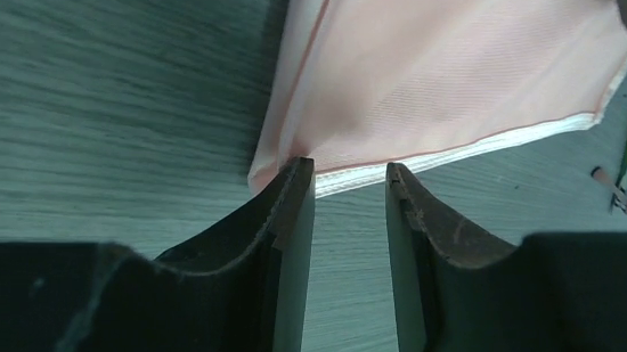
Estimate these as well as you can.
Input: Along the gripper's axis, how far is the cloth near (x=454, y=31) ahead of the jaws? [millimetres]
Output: 45 millimetres.
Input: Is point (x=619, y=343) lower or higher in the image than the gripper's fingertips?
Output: Lower.
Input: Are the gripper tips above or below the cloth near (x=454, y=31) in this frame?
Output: Below.
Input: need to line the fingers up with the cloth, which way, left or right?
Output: Right.
